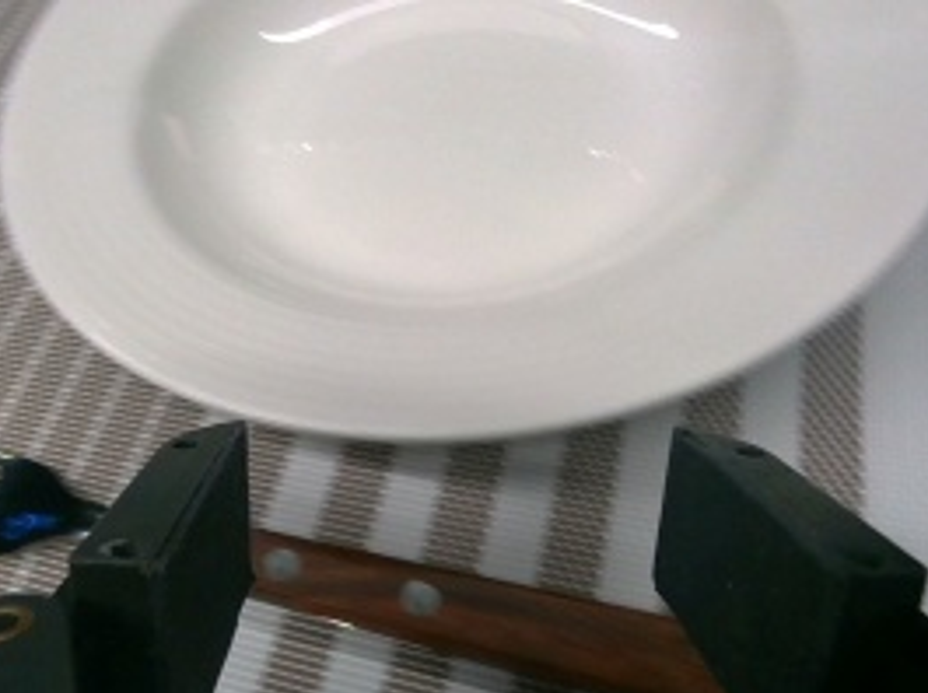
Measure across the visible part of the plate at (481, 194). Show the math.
Real size ≈ 17.8 cm
Edge pixels: (5, 220), (922, 220)
Size in the image = 922 - 5 = 917 px
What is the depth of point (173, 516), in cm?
7.5
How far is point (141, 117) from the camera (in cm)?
18.4
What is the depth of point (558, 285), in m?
0.166
